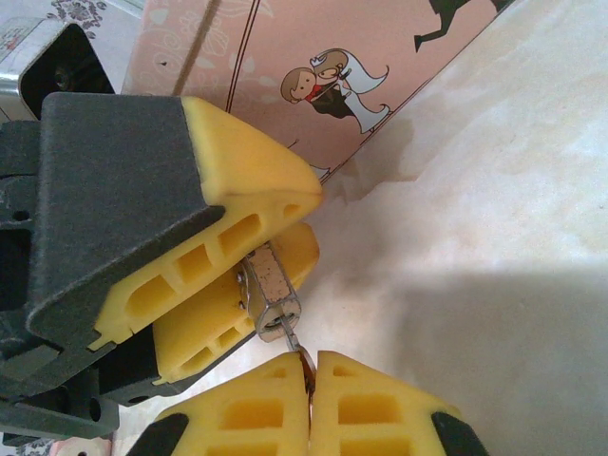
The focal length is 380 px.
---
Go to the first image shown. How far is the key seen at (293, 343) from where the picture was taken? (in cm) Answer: About 9.8 cm
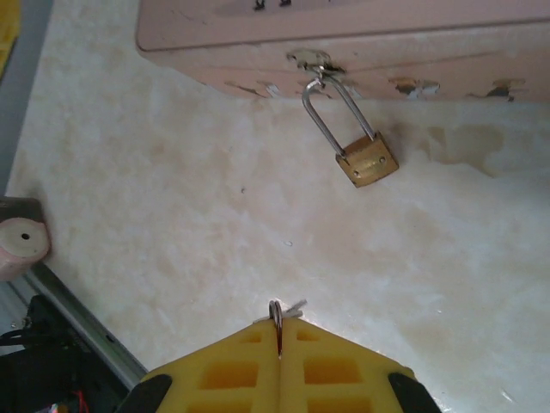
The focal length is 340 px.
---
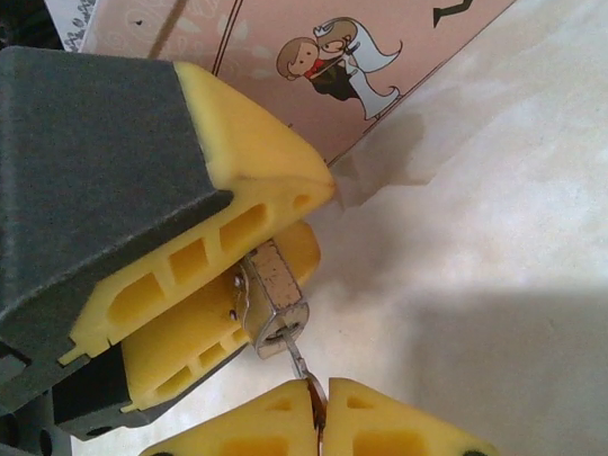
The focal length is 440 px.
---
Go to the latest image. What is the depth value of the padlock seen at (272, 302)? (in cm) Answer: About 8.9 cm
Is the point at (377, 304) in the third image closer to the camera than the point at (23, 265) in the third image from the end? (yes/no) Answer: No
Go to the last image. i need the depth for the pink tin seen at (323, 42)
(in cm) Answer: About 12.0 cm
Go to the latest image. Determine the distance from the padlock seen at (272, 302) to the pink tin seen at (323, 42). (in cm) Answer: About 7.3 cm
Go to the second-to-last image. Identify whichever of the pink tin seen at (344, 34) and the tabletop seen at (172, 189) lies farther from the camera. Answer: The tabletop
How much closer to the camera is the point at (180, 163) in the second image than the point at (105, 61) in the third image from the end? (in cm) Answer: 32.8 cm
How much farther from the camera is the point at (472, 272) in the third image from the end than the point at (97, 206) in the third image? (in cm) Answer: 2.3 cm
